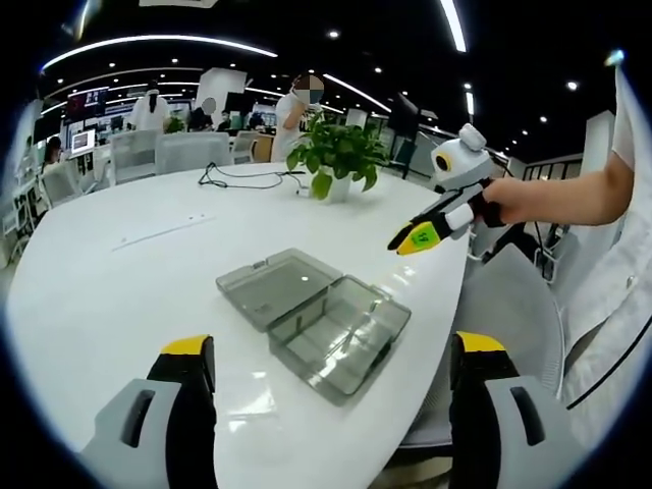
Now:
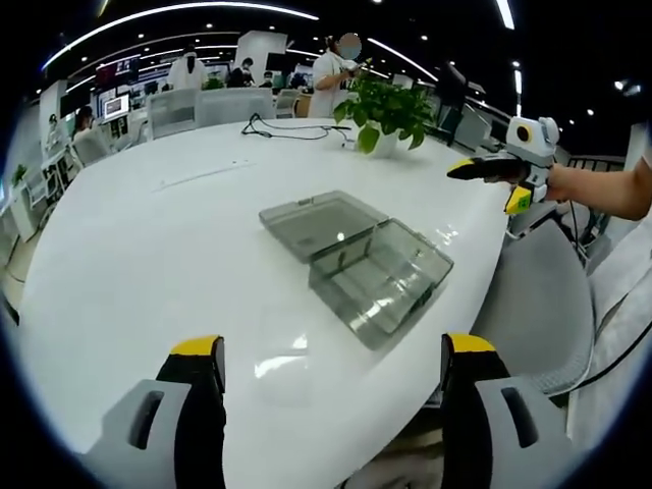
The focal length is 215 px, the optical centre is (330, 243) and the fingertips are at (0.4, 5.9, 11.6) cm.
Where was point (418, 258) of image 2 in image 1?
[375, 310]
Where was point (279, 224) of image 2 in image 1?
[236, 290]
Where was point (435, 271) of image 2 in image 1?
[393, 322]
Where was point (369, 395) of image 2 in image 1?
[342, 446]
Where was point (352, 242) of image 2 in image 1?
[308, 306]
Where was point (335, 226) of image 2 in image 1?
[291, 288]
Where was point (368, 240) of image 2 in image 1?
[323, 300]
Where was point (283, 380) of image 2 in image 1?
[259, 440]
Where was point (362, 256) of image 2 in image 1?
[319, 315]
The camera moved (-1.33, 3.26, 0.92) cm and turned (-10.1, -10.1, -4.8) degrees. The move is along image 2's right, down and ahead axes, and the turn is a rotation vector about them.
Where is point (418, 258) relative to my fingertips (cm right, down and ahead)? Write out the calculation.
Same point in image 1: (375, 310)
Lens distortion: too large to triangulate
Depth ≈ 29.2 cm
Right of the camera ≈ 12.7 cm
Down from the camera ≈ 2.2 cm
From the fingertips = (right, down, depth) − fingertips = (12.7, 2.2, 29.2) − (0.4, 5.9, 11.6) = (12.3, -3.7, 17.6) cm
Would closing now pinch that exact spot? no
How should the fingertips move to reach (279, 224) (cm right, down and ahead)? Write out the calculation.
Same point in image 1: (236, 290)
Lens distortion: too large to triangulate
Depth ≈ 28.4 cm
Right of the camera ≈ -6.9 cm
Down from the camera ≈ -2.5 cm
From the fingertips = (right, down, depth) − fingertips = (-6.9, -2.5, 28.4) − (0.4, 5.9, 11.6) = (-7.3, -8.4, 16.8) cm
Would closing now pinch that exact spot? no
